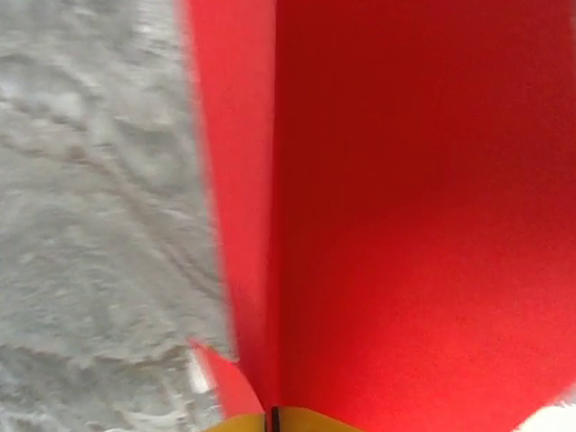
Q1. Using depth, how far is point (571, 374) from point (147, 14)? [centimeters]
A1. 14.3

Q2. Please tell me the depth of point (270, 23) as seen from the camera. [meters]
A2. 0.136

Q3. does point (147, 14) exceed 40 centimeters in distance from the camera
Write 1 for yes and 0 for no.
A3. 0

